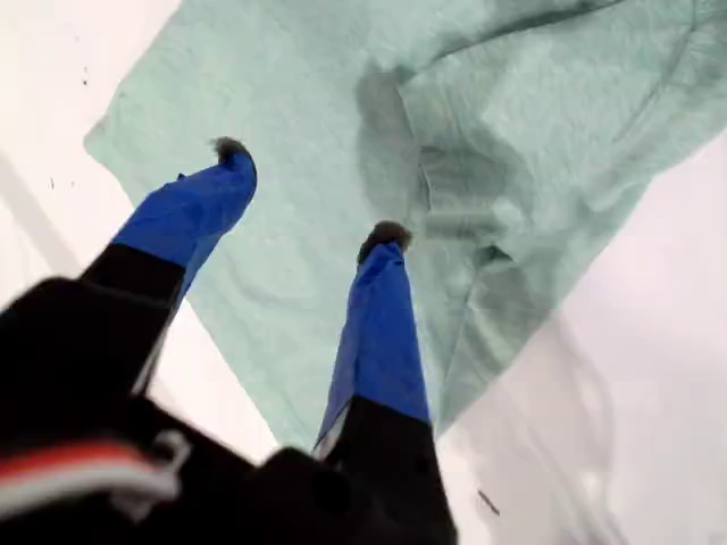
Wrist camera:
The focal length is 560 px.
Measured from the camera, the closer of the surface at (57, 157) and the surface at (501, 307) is the surface at (501, 307).
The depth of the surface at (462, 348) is 28.9 cm.
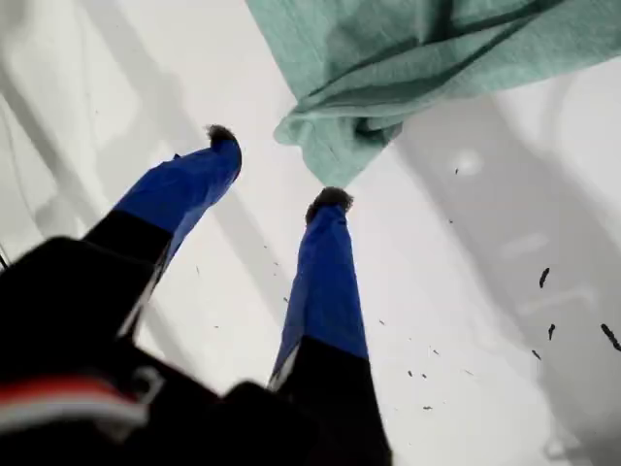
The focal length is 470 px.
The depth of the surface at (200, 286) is 37.8 cm.
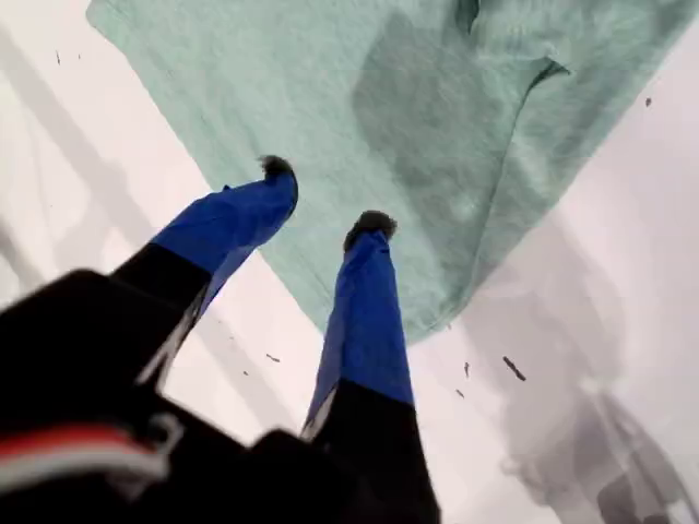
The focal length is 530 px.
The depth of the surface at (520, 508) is 32.1 cm.
